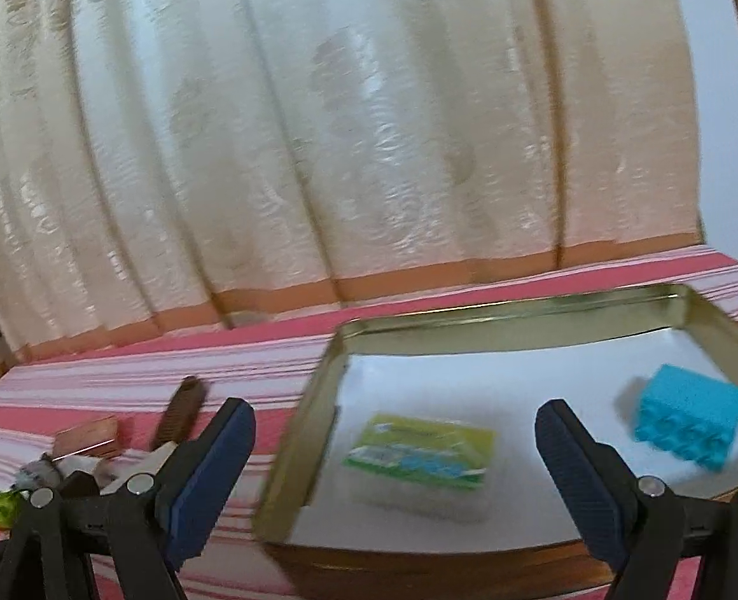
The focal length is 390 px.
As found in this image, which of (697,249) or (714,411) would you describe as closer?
(714,411)

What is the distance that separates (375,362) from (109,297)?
0.386 m

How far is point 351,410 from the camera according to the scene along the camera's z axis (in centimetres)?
26.8

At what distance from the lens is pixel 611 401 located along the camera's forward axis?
215 millimetres

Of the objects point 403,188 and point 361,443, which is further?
point 403,188

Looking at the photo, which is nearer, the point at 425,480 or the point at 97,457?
the point at 425,480

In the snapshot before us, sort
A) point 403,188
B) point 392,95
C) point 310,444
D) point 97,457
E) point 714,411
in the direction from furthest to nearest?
point 403,188
point 392,95
point 97,457
point 310,444
point 714,411

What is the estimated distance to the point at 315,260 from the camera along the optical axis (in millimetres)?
434

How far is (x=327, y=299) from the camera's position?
17.86 inches

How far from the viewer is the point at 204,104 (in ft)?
1.174

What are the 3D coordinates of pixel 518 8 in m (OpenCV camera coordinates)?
(0.153, -0.310, 0.307)

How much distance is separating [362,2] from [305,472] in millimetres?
411

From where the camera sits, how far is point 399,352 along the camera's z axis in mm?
308

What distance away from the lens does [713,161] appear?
430 mm

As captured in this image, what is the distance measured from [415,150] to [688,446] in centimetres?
35.3

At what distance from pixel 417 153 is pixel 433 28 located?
149 mm

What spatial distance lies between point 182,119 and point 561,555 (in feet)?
1.650

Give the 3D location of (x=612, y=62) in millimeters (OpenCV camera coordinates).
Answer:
(271, -271, 317)

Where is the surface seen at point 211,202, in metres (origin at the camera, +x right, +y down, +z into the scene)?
(-0.185, -0.112, 0.421)

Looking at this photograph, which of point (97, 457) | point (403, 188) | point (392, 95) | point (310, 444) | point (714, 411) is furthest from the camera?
point (403, 188)

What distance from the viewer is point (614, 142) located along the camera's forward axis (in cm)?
36.3

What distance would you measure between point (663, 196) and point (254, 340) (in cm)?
54.2

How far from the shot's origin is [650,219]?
1.345ft
